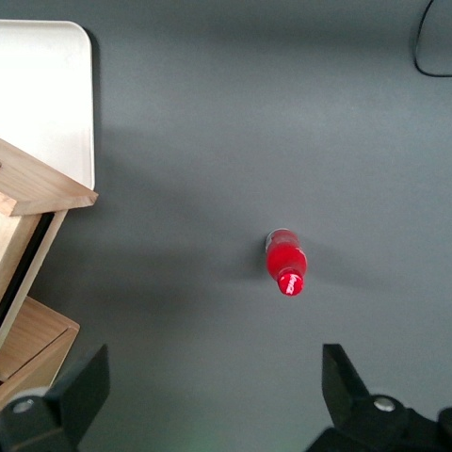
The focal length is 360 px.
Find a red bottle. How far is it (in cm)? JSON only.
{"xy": [287, 261], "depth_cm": 44.1}
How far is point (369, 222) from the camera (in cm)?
57.1
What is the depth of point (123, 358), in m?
0.641
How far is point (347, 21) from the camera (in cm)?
51.9
